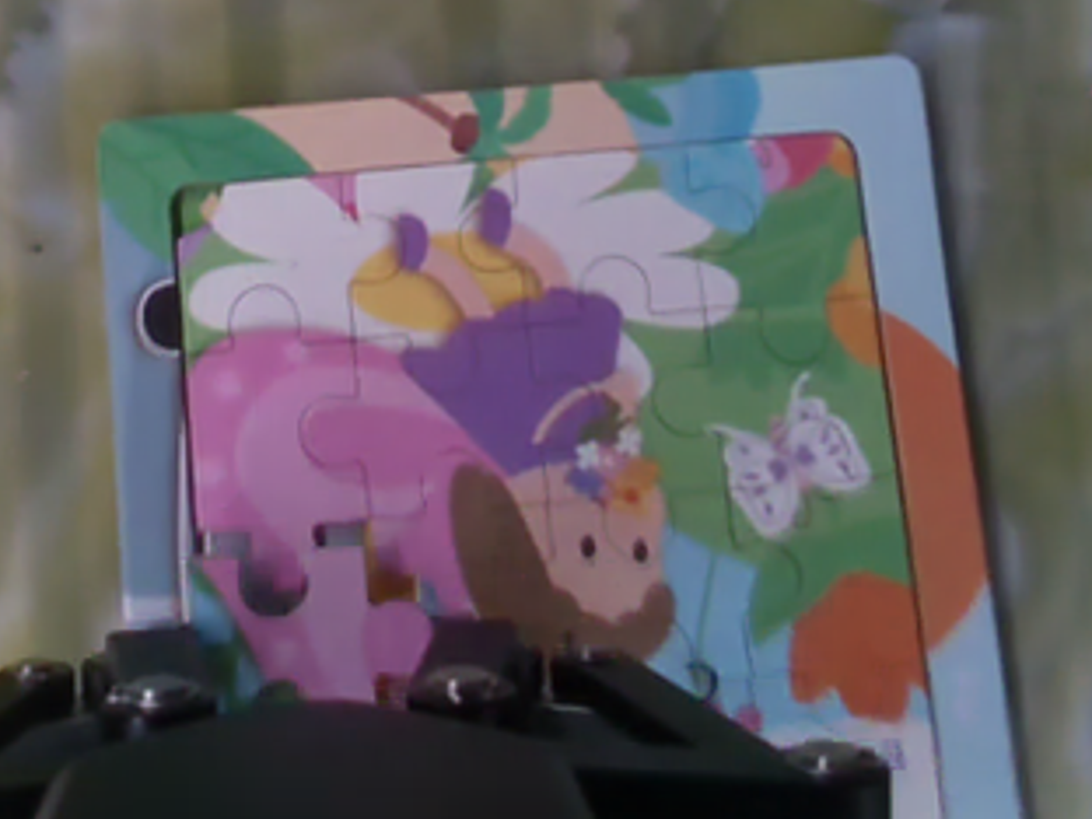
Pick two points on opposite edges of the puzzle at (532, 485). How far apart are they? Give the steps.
True size ≈ 14.4 cm
Opposite edges: (130, 517), (967, 452)
Apparent size = √((967 - 130)² + (517 - 452)²) = 840 px
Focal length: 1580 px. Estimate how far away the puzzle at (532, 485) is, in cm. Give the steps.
Distance from the camera = focal length · true size / apparent size = 1580 · 14.4 / 840 = 27.1 cm
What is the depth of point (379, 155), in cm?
27.8
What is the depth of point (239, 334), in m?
0.27
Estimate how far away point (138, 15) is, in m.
0.29
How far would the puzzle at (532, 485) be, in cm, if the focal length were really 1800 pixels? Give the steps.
Distance from the camera = focal length · true size / apparent size = 1800 · 14.4 / 840 = 30.9 cm
